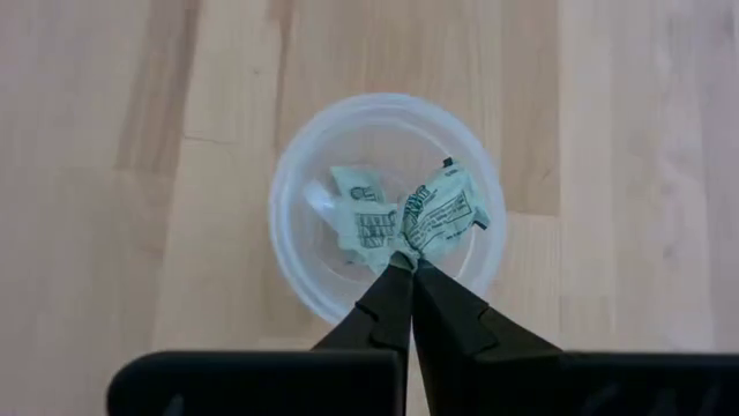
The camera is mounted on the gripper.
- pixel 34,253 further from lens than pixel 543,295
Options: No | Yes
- No
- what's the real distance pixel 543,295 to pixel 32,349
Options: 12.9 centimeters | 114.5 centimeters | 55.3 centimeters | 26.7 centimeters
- 26.7 centimeters
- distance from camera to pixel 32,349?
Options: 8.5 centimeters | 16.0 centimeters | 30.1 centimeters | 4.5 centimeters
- 16.0 centimeters
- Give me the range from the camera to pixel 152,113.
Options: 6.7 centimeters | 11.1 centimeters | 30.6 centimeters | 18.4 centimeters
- 18.4 centimeters
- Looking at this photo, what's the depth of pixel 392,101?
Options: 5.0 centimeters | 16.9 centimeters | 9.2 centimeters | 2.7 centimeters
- 16.9 centimeters
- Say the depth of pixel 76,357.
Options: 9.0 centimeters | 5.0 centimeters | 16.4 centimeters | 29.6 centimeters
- 16.4 centimeters
